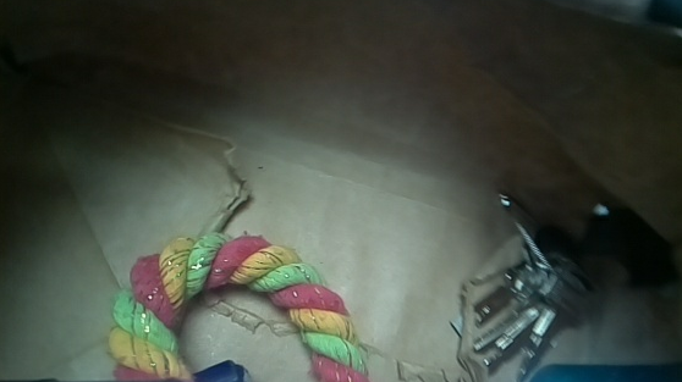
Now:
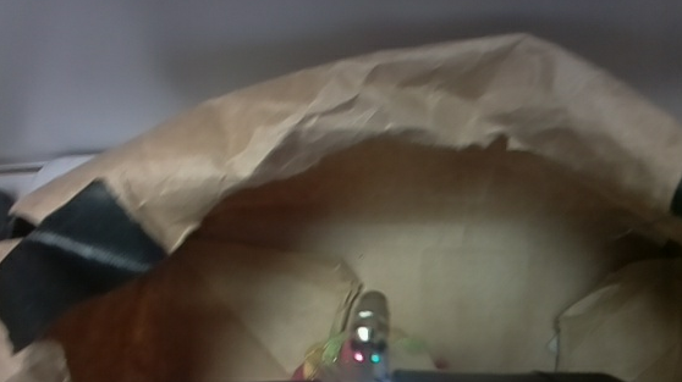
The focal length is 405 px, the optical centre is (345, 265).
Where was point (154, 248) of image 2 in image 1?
moved
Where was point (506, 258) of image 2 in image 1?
[423, 214]
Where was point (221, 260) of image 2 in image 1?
[82, 122]
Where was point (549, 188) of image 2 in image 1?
[479, 146]
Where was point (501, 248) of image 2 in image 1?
[419, 202]
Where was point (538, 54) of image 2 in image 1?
out of view
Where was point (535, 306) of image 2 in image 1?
[445, 274]
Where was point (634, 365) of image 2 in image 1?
[542, 362]
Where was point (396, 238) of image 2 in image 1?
[308, 159]
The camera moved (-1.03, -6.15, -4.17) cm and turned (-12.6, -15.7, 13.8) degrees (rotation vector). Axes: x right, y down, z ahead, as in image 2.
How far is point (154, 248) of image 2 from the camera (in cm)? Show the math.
Match in image 1: it moved, so can't triangulate
Estimated depth ≈ 9.2 cm
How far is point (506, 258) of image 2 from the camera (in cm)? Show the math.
Match in image 1: (423, 214)
Lens distortion: small
With the camera's turn undone = (423, 214) rotated by (12.6, 15.7, -13.8) degrees = (527, 75)
Disparity in y = 75 - 258 = -183 px
Pixels from centre = 75 - 265 = -190 px
Depth = (focal length × move down - pixels from centre × move ahead) / disparity = (405 × (-6.15) - (-190) × (-4.17)) / (-183) = (-2490.75 - 792.3) / (-183) = -3283.05 / (-183) = 17.9 cm
